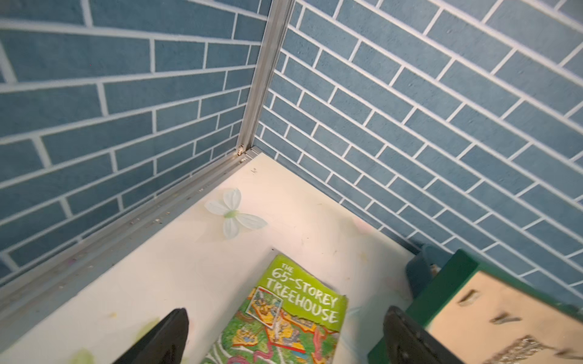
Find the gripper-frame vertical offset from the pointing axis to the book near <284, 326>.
Down: 17.0 cm.
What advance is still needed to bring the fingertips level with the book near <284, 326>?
9.9 cm.
